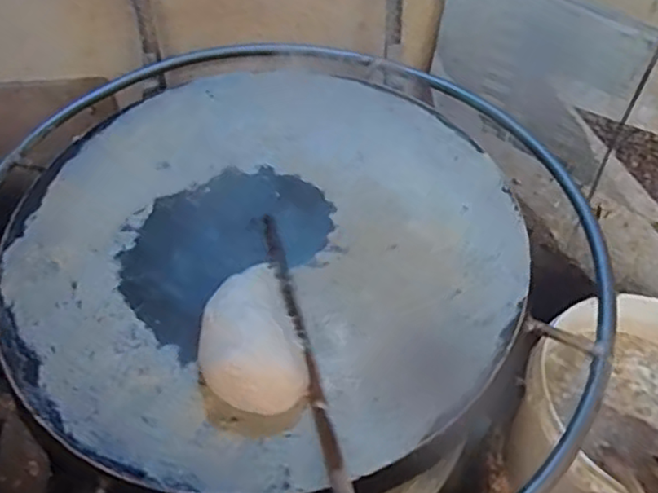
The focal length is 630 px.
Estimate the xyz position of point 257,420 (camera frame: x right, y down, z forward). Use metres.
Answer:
(-0.072, 0.169, 0.632)

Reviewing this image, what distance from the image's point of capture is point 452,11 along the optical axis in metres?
1.069

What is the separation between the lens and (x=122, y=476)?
61.0 cm

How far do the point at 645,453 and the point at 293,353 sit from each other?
53.1 centimetres

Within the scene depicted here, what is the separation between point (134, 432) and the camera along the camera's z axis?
0.633 meters

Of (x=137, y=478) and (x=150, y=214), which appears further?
(x=150, y=214)

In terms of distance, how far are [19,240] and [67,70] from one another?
0.600 m

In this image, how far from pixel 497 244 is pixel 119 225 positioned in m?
0.467

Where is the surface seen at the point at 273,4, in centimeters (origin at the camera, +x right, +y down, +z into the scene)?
(-10.3, -44.4, 110.9)

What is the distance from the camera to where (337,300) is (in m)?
0.717

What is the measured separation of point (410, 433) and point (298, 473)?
113mm

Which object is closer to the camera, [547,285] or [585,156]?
[547,285]

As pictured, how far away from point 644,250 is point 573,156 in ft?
0.611

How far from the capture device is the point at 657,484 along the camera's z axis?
2.776ft

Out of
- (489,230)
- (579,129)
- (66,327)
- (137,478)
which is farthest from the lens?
(579,129)

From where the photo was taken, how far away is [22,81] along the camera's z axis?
1.237m

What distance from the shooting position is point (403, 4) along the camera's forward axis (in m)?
1.030

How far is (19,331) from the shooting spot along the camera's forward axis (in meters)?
0.702

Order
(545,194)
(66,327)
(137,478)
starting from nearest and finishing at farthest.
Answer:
(137,478) < (66,327) < (545,194)

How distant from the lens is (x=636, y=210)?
3.374 ft

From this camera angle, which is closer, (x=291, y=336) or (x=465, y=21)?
(x=291, y=336)

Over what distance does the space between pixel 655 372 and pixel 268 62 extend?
76.3cm

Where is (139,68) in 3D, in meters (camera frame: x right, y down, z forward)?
(-0.325, -0.305, 1.033)
